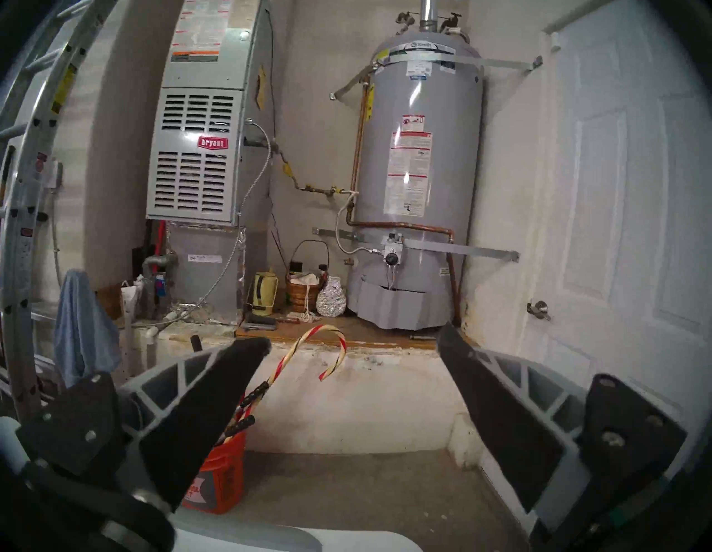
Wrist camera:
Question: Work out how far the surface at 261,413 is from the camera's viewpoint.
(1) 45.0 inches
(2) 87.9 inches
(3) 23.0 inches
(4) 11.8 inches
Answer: (1) 45.0 inches

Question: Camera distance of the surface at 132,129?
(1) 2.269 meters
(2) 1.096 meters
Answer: (2) 1.096 meters

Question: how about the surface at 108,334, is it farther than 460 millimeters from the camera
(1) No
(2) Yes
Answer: (2) Yes

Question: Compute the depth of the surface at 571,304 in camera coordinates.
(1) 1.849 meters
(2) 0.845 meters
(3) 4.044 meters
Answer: (2) 0.845 meters

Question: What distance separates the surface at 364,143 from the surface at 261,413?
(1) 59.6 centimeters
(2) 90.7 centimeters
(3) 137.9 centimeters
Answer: (3) 137.9 centimeters

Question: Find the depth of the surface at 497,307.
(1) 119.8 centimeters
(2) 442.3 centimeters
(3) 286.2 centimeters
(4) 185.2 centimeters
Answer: (1) 119.8 centimeters

